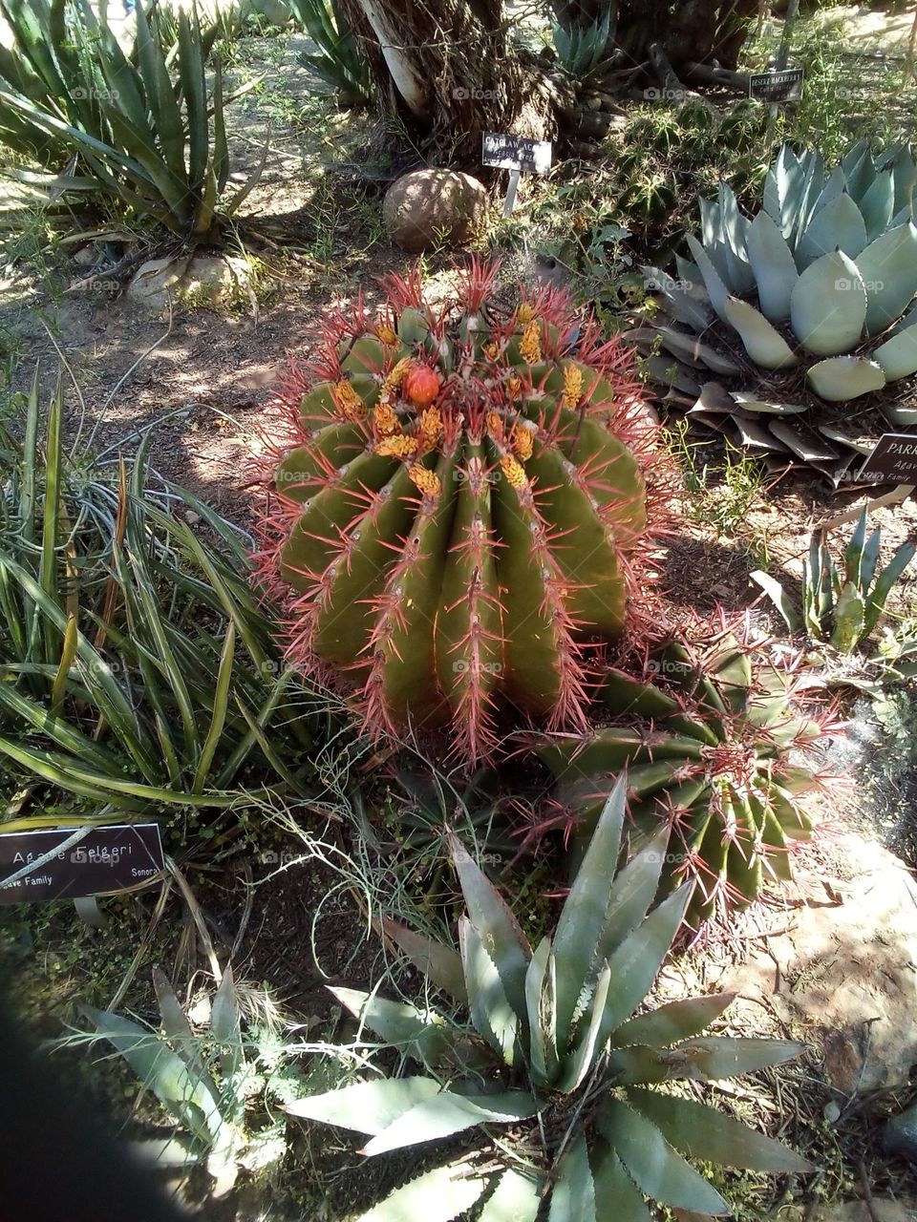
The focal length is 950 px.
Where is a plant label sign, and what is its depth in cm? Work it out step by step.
Pixel: (515, 159)
Edges: (483, 135), (545, 173)
Span in pixels = √((545 - 483)² + (173 - 135)²) = 73 px
Real span ≈ 16.0 cm
Depth = focal length · real span / span in pixels = 950 · 16.0 / 73 = 208.2 cm
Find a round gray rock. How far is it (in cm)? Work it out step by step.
Pixel: (435, 209)
Edges: (383, 217), (487, 201)
Span in pixels = √((487 - 383)² + (217 - 201)²) = 105 px
Real span ≈ 26.0 cm
Depth = focal length · real span / span in pixels = 950 · 26.0 / 105 = 235.2 cm
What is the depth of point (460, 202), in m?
2.355
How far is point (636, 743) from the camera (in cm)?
114.4
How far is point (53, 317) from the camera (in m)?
2.229
